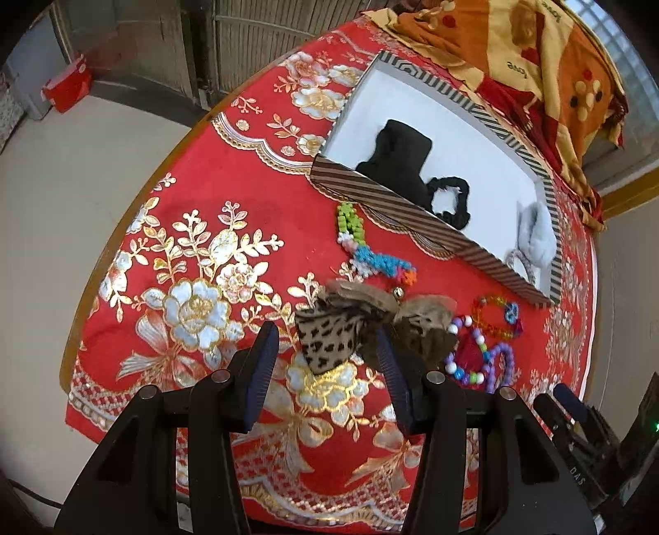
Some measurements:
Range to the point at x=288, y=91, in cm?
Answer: 21.4 cm
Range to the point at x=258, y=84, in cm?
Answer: 19.8 cm
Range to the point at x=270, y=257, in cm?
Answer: 18.4 cm
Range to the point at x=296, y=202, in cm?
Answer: 19.7 cm
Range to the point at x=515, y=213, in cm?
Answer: 26.5 cm
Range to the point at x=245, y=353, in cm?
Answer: 9.1 cm
